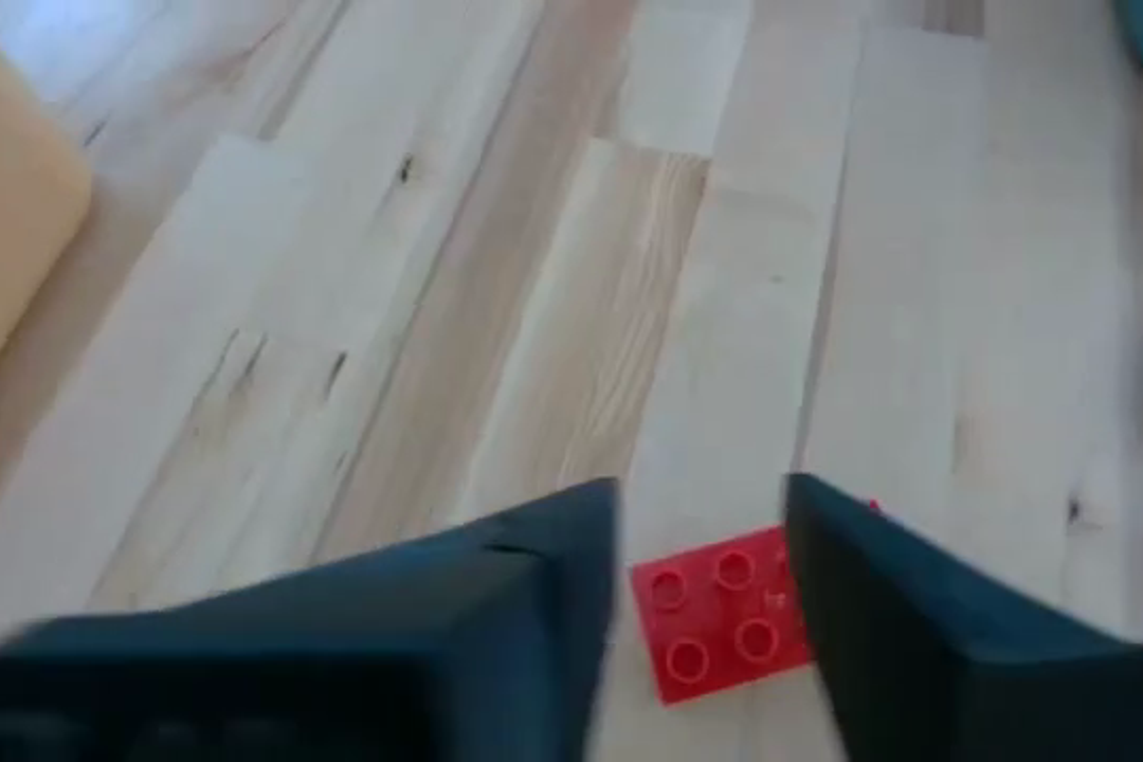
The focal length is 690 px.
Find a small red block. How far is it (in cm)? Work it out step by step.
Location: (722, 614)
Endpoints: (703, 546), (739, 685)
Apparent span = sqrt((739 - 703)^2 + (685 - 546)^2) = 144 px
Real span ≈ 3.1 cm
Distance from the camera = focal length * real span / apparent span = 690 * 3.1 / 144 = 14.9 cm
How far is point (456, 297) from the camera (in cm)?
21.3
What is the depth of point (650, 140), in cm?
23.6
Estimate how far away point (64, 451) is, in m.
0.19
